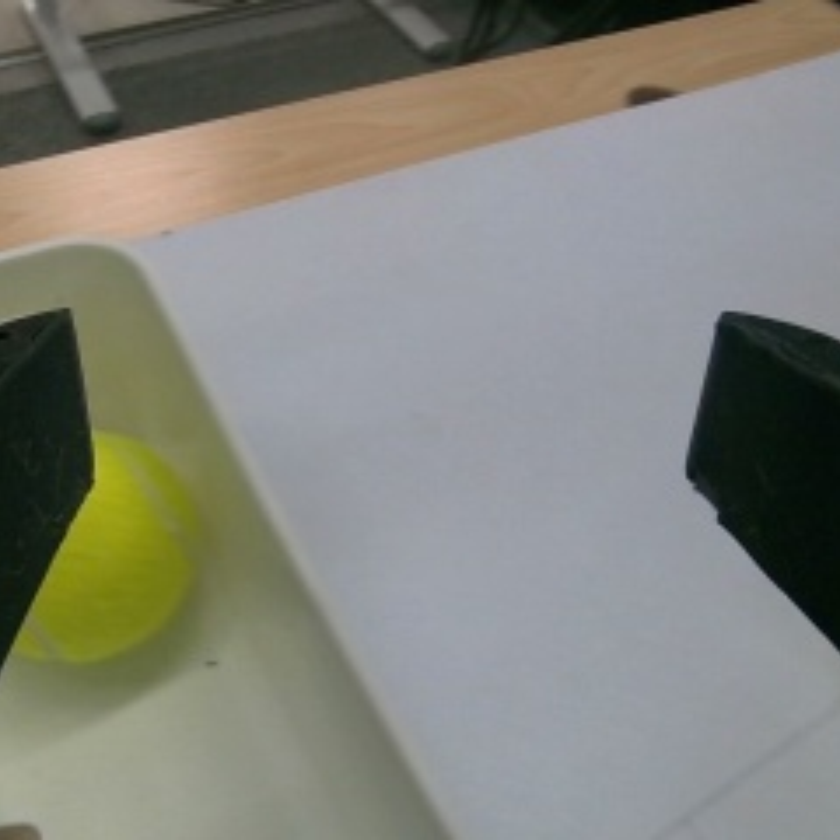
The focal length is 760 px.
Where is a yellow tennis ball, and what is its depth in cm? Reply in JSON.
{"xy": [110, 554], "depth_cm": 20.8}
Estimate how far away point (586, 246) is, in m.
0.373
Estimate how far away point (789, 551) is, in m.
0.087
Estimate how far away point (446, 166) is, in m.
0.400
